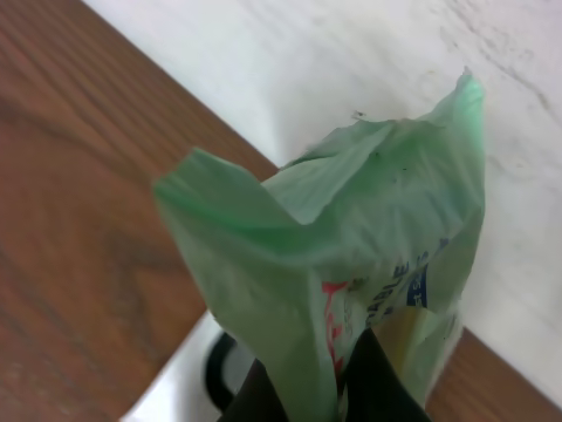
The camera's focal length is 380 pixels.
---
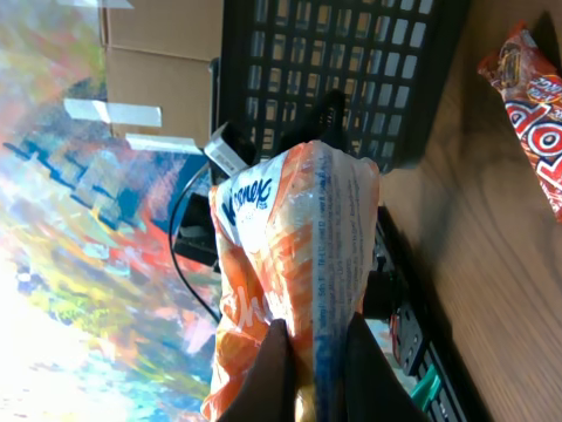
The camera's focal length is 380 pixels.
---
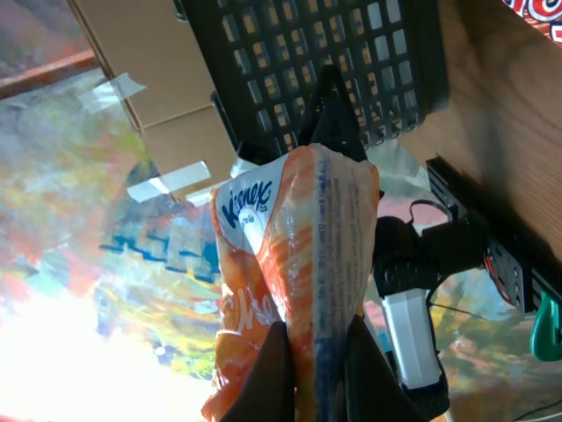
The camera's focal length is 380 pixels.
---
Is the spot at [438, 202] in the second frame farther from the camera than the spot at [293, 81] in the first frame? Yes
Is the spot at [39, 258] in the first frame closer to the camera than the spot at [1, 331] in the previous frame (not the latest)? Yes
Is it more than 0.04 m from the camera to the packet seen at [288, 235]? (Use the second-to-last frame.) Yes
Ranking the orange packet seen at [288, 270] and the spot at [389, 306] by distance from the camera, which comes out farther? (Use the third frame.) spot at [389, 306]
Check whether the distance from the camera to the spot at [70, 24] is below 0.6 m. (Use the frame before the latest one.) No
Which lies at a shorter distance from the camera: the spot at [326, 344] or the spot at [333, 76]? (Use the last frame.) spot at [326, 344]
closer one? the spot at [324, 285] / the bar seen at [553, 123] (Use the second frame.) spot at [324, 285]
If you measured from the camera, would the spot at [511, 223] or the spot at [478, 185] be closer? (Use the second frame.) spot at [511, 223]
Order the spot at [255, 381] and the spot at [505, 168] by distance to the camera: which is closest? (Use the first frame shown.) spot at [255, 381]
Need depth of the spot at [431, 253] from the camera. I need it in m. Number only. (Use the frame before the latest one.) 0.446
